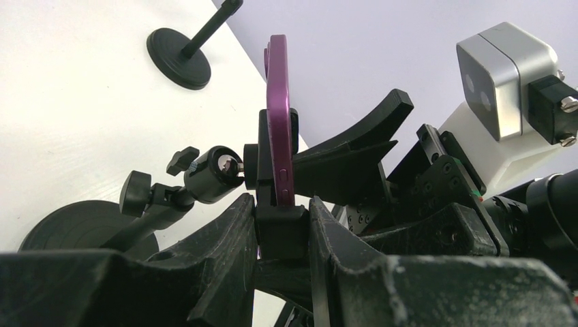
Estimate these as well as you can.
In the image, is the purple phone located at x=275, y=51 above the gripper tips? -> yes
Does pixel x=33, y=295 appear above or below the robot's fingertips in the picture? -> below
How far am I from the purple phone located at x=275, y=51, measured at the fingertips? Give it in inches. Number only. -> 2.8
